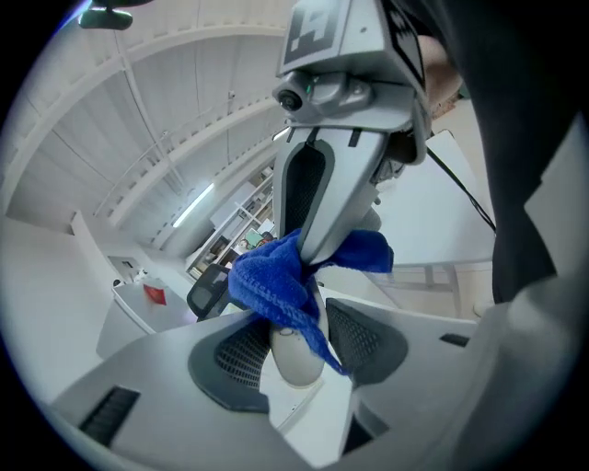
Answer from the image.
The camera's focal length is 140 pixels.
Camera-to-spot at (179,319) range, in cm? approximately 59.8 centimetres
camera distance: the spot at (395,235) less than the spot at (337,183)? no
Is the spot at (215,205) at a shallower depth than the remote control at (297,358)? no
Find the distance between the spot at (244,160) and the spot at (179,319). I need it in cm. approximately 389.7 centimetres
Judging from the image, how far is the spot at (215,205) from the remote control at (297,358), in cm? approximately 394.1 centimetres
In terms of distance to the camera, which is greater: the spot at (244,160) or the spot at (279,171)? the spot at (244,160)
How far is the spot at (189,143) from where the picture was taken, in cm? approximately 158.5 centimetres
How far are the spot at (279,171) and the spot at (395,235) from each other, in cm? approximately 46.0 centimetres
